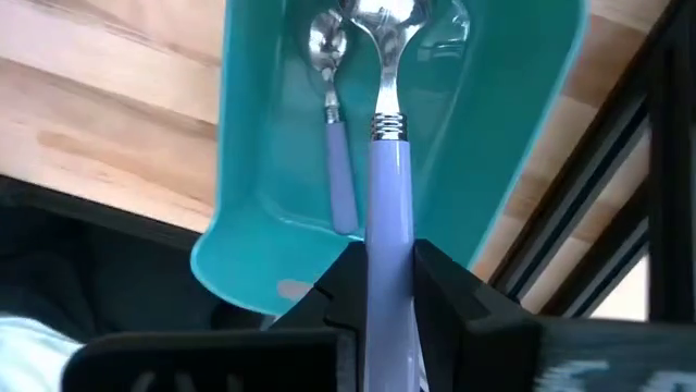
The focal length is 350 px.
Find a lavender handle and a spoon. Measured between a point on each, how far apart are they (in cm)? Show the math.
Lavender handle: pixel (344, 211), depth ≈ 25.3 cm
Spoon: pixel (327, 34), depth ≈ 20.6 cm
Gap in the image plane ≈ 10.6 cm
Depth gap = 25.3 - 20.6 = 4.7 cm
Distance = √(gap in the image plane² + depth gap²) = √(10.6² + 4.7²) = 11.6 cm
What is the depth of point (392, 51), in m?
0.117
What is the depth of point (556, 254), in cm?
26.9
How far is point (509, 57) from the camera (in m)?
0.168
